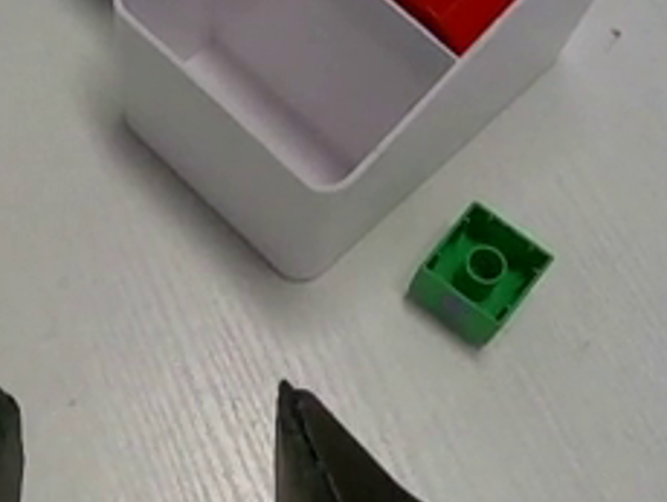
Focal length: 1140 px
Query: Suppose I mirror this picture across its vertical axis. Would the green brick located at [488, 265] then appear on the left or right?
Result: left
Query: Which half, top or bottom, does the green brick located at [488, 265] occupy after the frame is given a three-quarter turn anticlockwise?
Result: bottom
